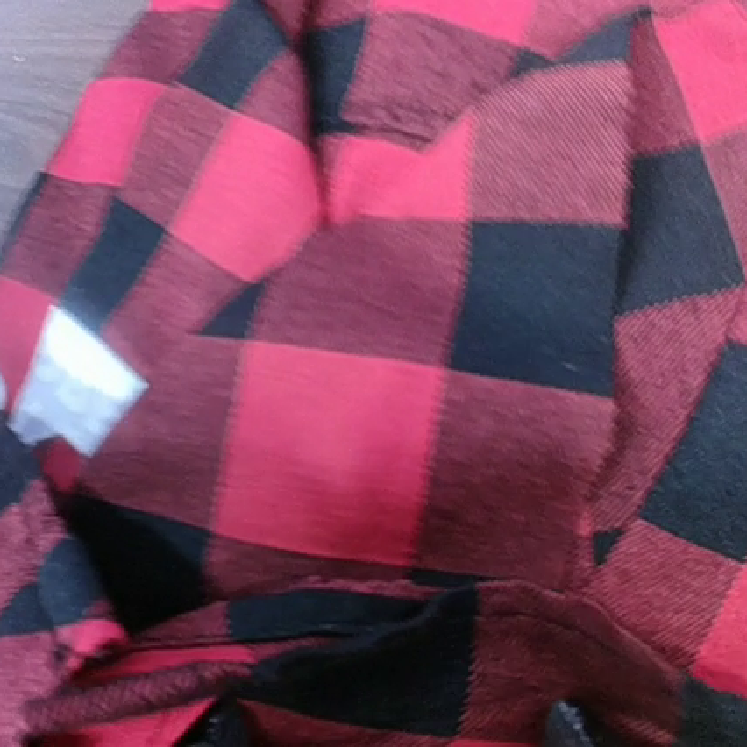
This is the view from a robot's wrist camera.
For the part of the plaid cloth at [523, 311] to be kept by the crop, which half of the frame should be trimmed off, right or left? Answer in JSON.
Answer:
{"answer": "left"}
If the white label at [79, 390] is the target, is a leftward correction in the camera view the wrong move? Answer in JSON.
Answer:
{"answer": "no"}
Measured horizontally, which side edge of the photo is a longer distance from the white label at [79, 390]: right or left? Answer in JSON.
Answer:
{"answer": "right"}
